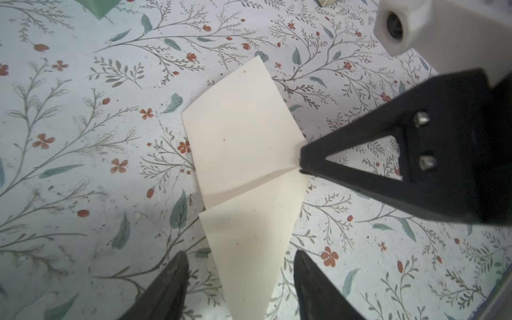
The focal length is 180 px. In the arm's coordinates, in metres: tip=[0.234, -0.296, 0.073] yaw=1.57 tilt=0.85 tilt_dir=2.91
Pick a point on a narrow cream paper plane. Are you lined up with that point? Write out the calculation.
Narrow cream paper plane: at (244, 135)
Going straight down, the gripper lands at: (225, 253)
Gap right in the image ≈ 0.013 m
Gap up in the image ≈ 0.088 m
Image right, in the arm's axes = (cos(yaw), sin(yaw)) = (cos(1.57), sin(1.57)) = (0.001, 1.000)
Image up, in the arm's axes = (-sin(yaw), cos(yaw)) = (-1.000, 0.001)
Move = gap right × image right + gap up × image up = 0.013 × (0.001, 1.000) + 0.088 × (-1.000, 0.001) = (-0.088, 0.013) m
New position = tip + move = (0.234, -0.296) + (-0.088, 0.013) = (0.146, -0.283) m
Distance to move = √((-0.088)² + 0.013²) = 0.089 m
Lined up (within 0.02 m)? 0.089 ≥ 0.02, so no
